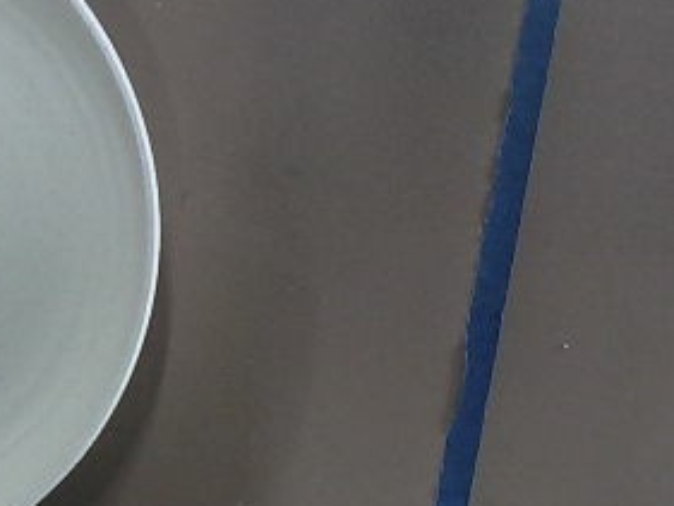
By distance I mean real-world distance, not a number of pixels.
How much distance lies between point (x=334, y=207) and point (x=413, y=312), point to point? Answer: Approx. 3.9 centimeters.
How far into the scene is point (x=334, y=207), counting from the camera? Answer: Approx. 33.0 centimeters.
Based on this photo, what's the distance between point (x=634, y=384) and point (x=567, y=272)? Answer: Approx. 3.9 centimeters.
